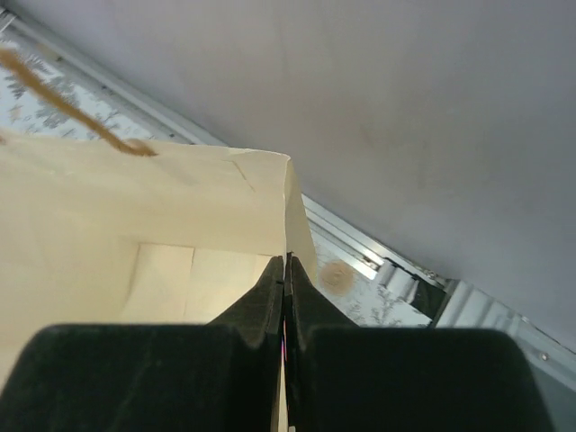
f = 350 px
Looking at the spot at column 506, row 252 and the spot at column 544, row 204, what sits nearer the lens is the spot at column 544, row 204.
Measured from the camera, the spot at column 327, row 25 is 18 cm away.
Taking depth into account, the spot at column 434, row 70 and the spot at column 318, row 189 are 24 cm apart.
In terms of distance to the camera, between the spot at column 434, row 70 and the spot at column 516, row 325 the larger belongs to the spot at column 516, row 325.
Looking through the camera, the spot at column 318, row 189 is about 40 cm away.
